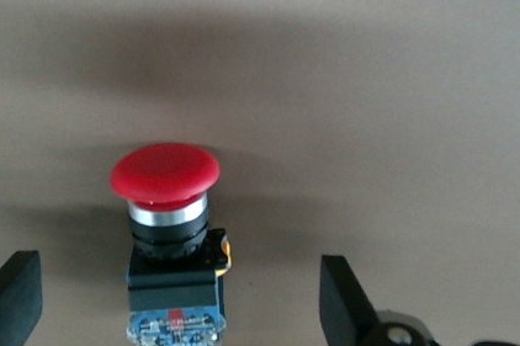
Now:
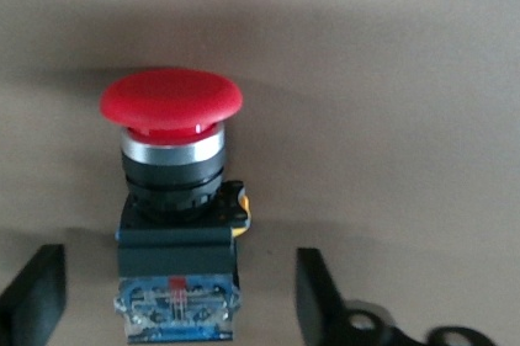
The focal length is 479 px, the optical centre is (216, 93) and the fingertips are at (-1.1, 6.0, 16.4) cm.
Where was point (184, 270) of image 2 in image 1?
[181, 304]
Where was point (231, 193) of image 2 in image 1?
[215, 240]
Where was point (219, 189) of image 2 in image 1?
[206, 237]
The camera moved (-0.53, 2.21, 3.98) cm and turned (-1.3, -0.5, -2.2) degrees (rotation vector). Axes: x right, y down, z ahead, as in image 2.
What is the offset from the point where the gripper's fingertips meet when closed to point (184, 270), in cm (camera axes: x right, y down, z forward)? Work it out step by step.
Same point in image 1: (181, 304)
Lens distortion: small
With the camera's turn undone = (181, 304) rotated by (1.3, 0.5, 2.2) degrees = (178, 290)
Shift in y = 290 - 270 = 20 px
Pixels from centre = 290 - 93 = 197 px
Depth = (focal length · move down - pixels from centre · move ahead) / shift = (479 · 2.21 - 197 · 3.98) / 20 = (1058.59 - 784.06) / 20 = 274.53 / 20 = 13.7 cm
Right of the camera = (x - centre x) · depth / focal length = (184 - 216) · 13.7 / 479 = -0.9 cm
Down from the camera = (y - centre y) · depth / focal length = (270 - 93) · 13.7 / 479 = 5.1 cm
From the fingertips = (right, down, depth) - fingertips = (-0.9, 5.1, 13.7) - (-1.1, 6.0, 16.4) = (0.2, -0.9, -2.7) cm
Between the fingers? maybe
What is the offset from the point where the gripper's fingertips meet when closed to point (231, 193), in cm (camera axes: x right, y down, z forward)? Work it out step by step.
Same point in image 1: (215, 240)
Lens distortion: small
With the camera's turn undone = (215, 240) rotated by (1.3, 0.5, 2.2) degrees = (214, 228)
Shift in y = 228 - 193 = 35 px
Pixels from centre = 228 - 93 = 135 px
Depth = (focal length · move down - pixels from centre · move ahead) / shift = (479 · 2.21 - 135 · 3.98) / 35 = (1058.59 - 537.3) / 35 = 521.29 / 35 = 14.9 cm
Right of the camera = (x - centre x) · depth / focal length = (231 - 216) · 14.9 / 479 = 0.5 cm
Down from the camera = (y - centre y) · depth / focal length = (193 - 93) · 14.9 / 479 = 3.1 cm
From the fingertips = (right, down, depth) - fingertips = (0.5, 3.1, 14.9) - (-1.1, 6.0, 16.4) = (1.6, -2.9, -1.5) cm
Between the fingers? no
